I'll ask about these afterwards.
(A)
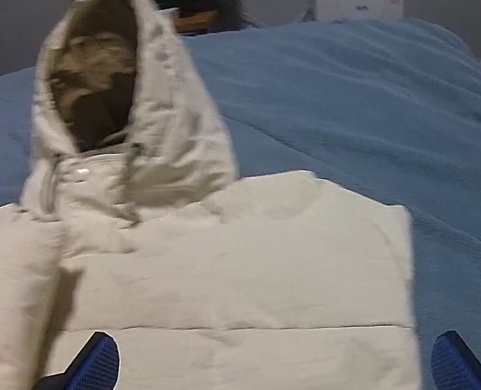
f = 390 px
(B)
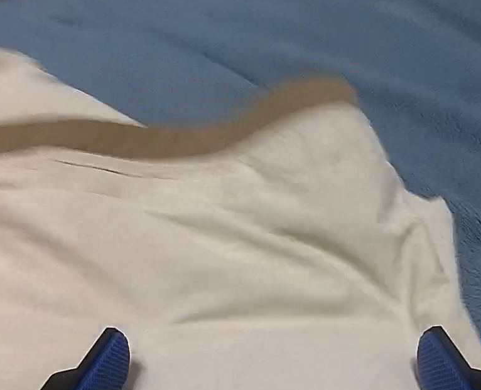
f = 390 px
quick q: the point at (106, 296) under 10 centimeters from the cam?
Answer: nope
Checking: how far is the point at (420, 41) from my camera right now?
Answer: roughly 29.3 centimeters
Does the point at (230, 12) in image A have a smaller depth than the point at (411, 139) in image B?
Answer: nope
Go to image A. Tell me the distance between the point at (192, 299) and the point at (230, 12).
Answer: roughly 155.0 centimeters
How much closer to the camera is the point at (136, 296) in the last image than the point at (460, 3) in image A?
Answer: 126.8 centimeters
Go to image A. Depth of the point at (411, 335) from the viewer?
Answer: roughly 20.1 centimeters
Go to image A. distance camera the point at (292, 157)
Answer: roughly 42.4 centimeters
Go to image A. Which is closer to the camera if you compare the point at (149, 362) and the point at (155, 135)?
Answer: the point at (149, 362)
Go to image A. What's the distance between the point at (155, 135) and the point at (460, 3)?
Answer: roughly 171.3 centimeters
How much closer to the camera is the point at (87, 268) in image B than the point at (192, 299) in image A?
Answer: 12.9 centimeters
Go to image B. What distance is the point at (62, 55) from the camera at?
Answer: roughly 36.1 centimeters
